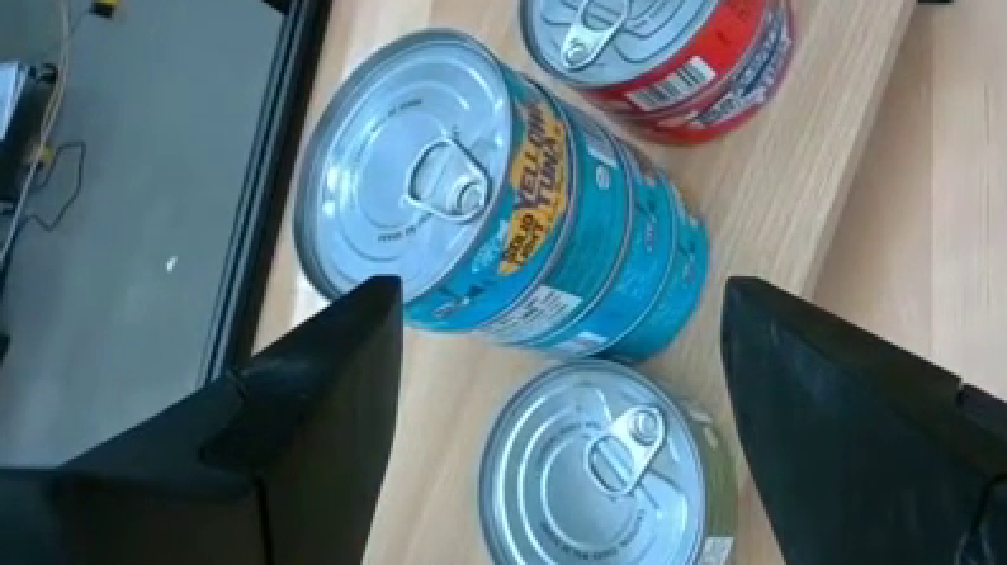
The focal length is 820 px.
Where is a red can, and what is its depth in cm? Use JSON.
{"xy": [658, 6], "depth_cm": 27.4}
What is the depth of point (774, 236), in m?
0.290
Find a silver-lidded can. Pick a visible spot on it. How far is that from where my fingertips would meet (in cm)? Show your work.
Where the fingertips would meet: at (555, 327), depth ≈ 11.0 cm
Silver-lidded can: at (604, 495), depth ≈ 26.0 cm
Ahead = object depth − fingertip depth = 26.0 − 11.0 = 15.0 cm
Right of the fingertips ≈ 3.0 cm
Down from the fingertips ≈ 8.0 cm
Straight-line distance = √(ahead² + right² + down²) = √(15.0² + 3.0² + 8.0²) = 17.3 cm
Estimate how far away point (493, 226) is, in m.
0.210
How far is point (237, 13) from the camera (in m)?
2.210
